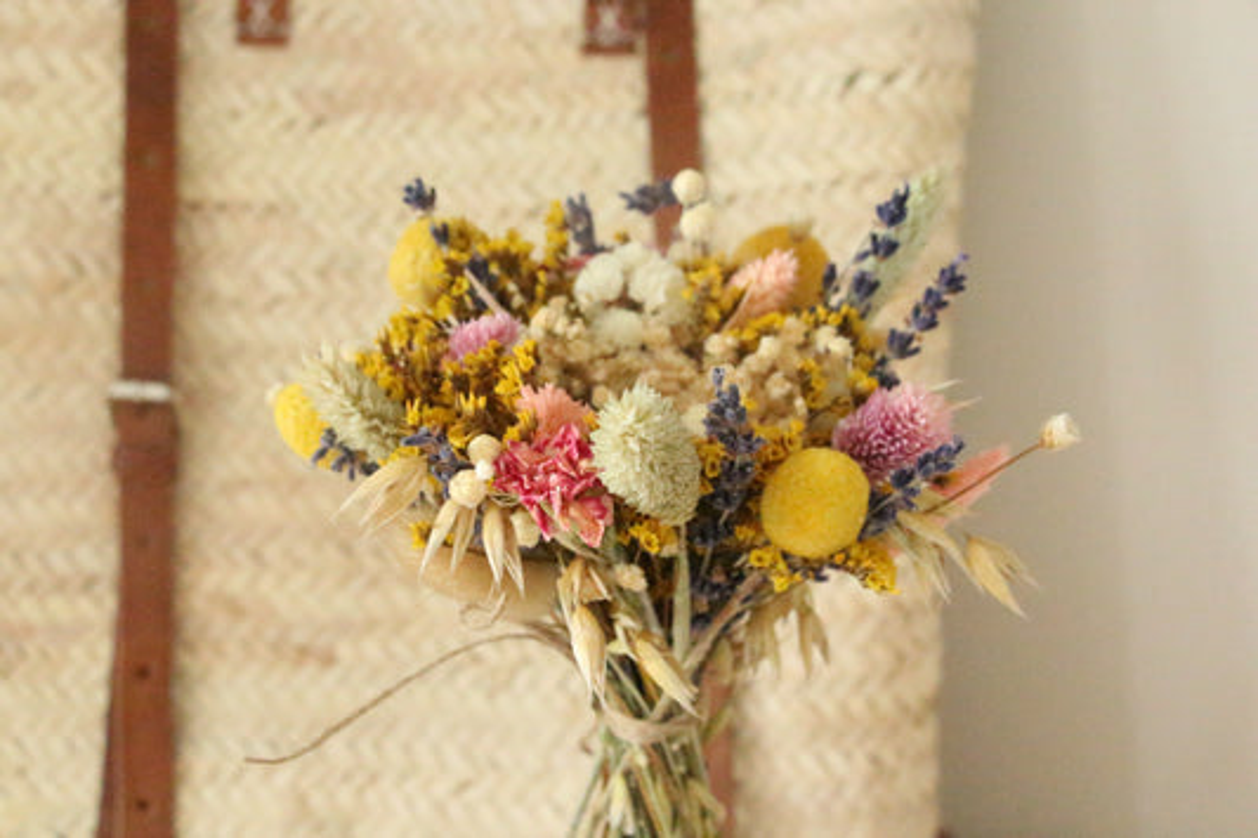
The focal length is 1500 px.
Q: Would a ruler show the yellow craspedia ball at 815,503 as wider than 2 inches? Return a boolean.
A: false
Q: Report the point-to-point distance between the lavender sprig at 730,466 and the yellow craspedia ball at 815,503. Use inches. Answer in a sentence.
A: My estimate is 0.9 inches.
